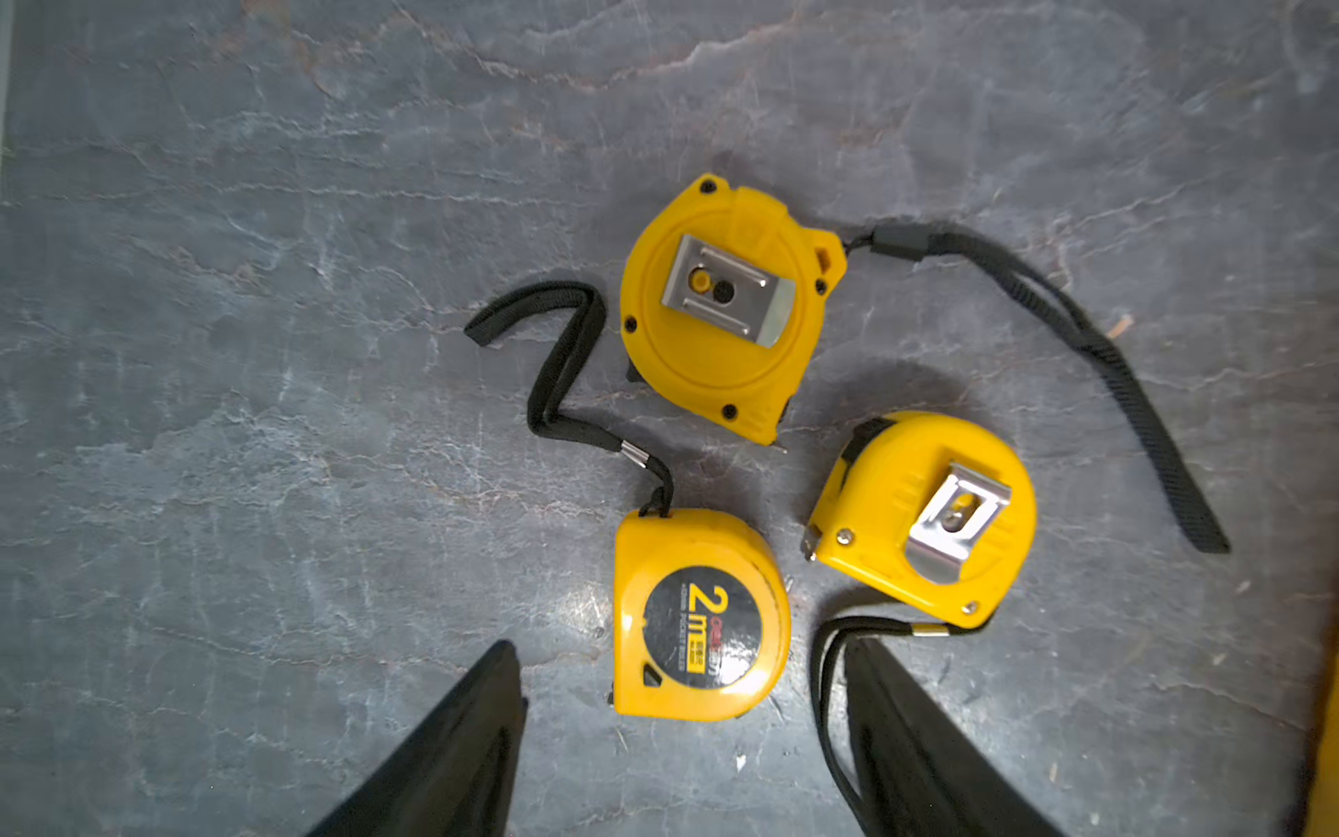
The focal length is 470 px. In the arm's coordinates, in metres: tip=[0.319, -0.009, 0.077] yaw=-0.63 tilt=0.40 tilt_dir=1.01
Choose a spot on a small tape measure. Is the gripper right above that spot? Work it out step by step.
Small tape measure: at (699, 594)
Spot straight below the gripper: (680, 576)
Gap right in the picture ≈ 0.006 m
Gap up in the picture ≈ -0.004 m
Picture right, in the arm's axes = (cos(yaw), sin(yaw)) = (cos(-0.63), sin(-0.63)) = (0.808, -0.589)
Picture up, in the arm's axes = (-sin(yaw), cos(yaw)) = (0.589, 0.808)
Move = gap right × picture right + gap up × picture up = 0.006 × (0.808, -0.589) + (-0.004) × (0.589, 0.808) = (0.002, -0.007) m
New position = tip + move = (0.319, -0.009) + (0.002, -0.007) = (0.321, -0.016) m
Length of the move = √(0.002² + (-0.007)²) = 0.007 m
Lined up (within 0.02 m)? 0.007 < 0.02, so yes
